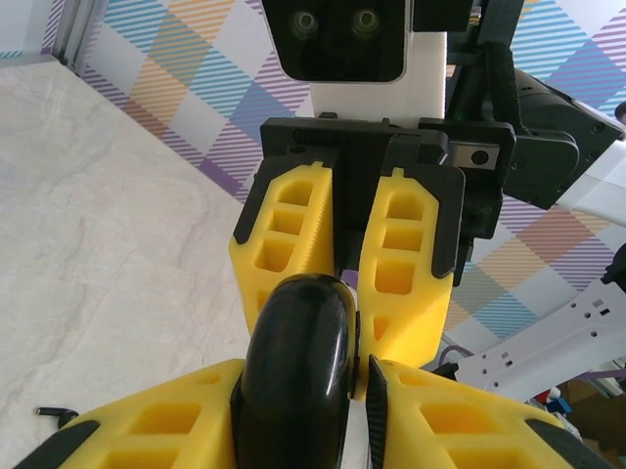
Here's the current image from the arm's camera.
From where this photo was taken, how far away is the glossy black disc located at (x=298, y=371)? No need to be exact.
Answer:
Somewhere near 0.07 m.
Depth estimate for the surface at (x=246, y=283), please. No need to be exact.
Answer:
I'd say 0.11 m.
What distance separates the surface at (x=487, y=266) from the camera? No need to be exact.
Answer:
The depth is 0.72 m.
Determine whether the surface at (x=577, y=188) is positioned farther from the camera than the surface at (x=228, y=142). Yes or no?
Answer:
No.
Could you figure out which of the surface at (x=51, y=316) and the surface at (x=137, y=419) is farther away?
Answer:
The surface at (x=51, y=316), by depth.
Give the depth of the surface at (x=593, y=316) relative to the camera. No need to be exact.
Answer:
The camera is 0.37 m from the surface at (x=593, y=316).
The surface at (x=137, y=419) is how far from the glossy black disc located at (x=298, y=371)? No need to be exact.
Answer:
Around 0.03 m.
